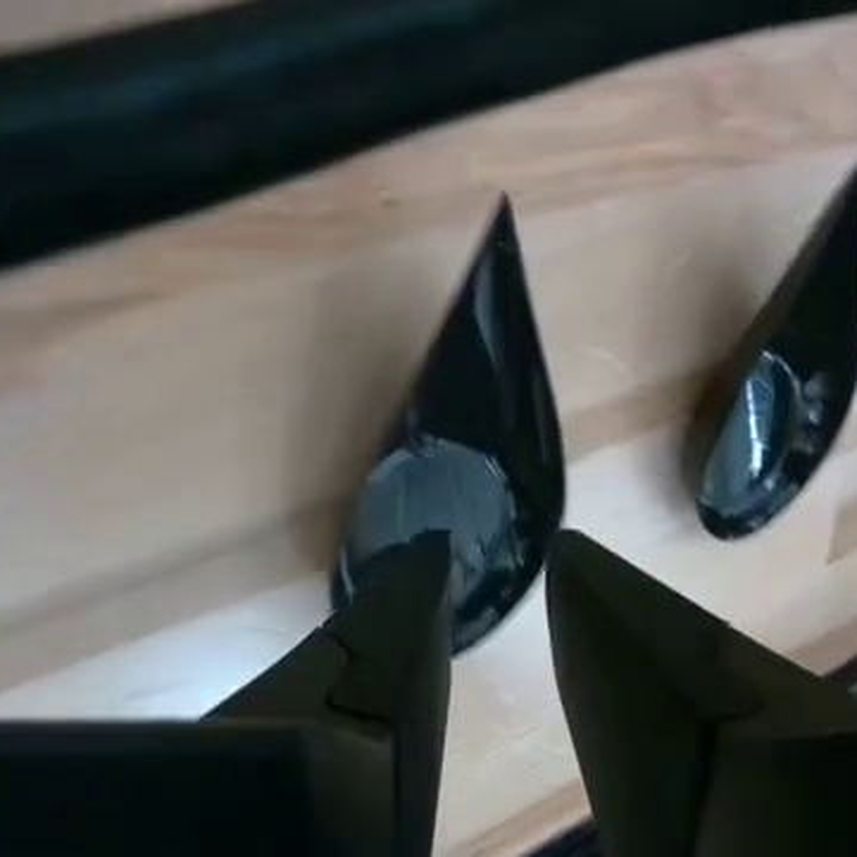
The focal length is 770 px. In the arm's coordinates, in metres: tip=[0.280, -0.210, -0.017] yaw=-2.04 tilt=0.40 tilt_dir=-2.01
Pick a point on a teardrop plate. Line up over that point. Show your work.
Teardrop plate: pixel (465, 465)
Spot straight below the gripper: (419, 488)
Gap right in the picture ≈ 0.009 m
Gap up in the picture ≈ 0.004 m
Picture right, in the arm's axes = (cos(yaw), sin(yaw)) = (cos(-2.04), sin(-2.04)) = (-0.452, -0.892)
Picture up, in the arm's axes = (-sin(yaw), cos(yaw)) = (0.892, -0.452)
Move = gap right * picture right + gap up * picture up = 0.009 * (-0.452, -0.892) + 0.004 * (0.892, -0.452) = (0.000, -0.010) m
New position = tip + move = (0.280, -0.210) + (0.000, -0.010) = (0.280, -0.220) m
Length of the move = sqrt(0.000^2 + (-0.010)^2) = 0.010 m
Lined up before moving (within 0.02 m)? 0.010 < 0.02, so yes
